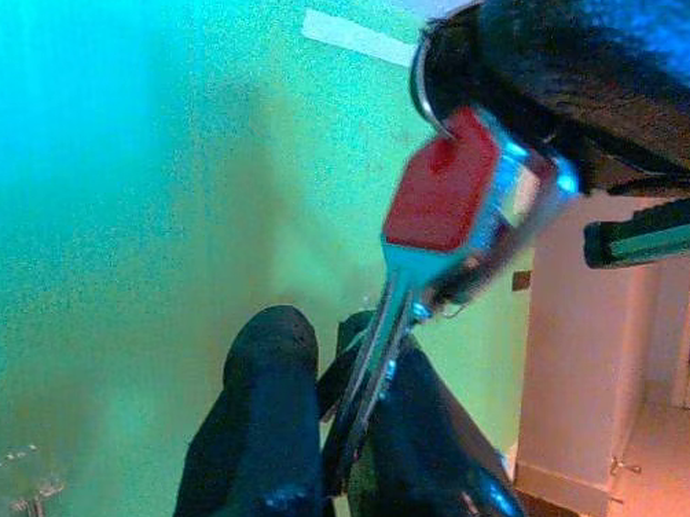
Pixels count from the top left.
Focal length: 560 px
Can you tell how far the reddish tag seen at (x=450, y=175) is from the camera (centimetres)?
About 7.6 cm from the camera.
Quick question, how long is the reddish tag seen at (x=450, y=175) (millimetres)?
Around 19 mm long.
